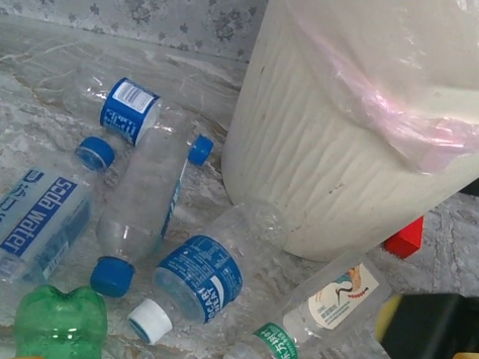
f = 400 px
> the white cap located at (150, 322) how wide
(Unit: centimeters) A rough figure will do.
3 centimeters
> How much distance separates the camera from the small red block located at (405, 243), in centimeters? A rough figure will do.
45 centimeters
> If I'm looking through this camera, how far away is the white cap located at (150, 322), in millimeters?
295 millimeters
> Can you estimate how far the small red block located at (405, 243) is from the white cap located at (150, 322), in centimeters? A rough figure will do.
30 centimeters
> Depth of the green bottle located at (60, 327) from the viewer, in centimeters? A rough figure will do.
26 centimeters
